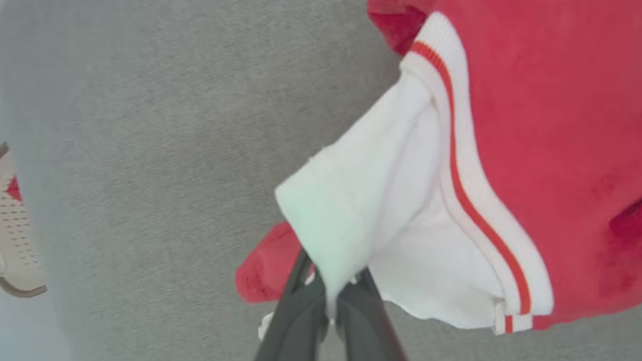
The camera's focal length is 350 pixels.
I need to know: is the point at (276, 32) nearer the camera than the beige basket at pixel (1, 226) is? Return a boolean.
true

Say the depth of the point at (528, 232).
Along the camera's viewing axis, the point at (528, 232) is 12.0 cm out.

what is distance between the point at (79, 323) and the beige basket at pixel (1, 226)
The distance from the point at (79, 323) to the beige basket at pixel (1, 226) is 52.2 cm.

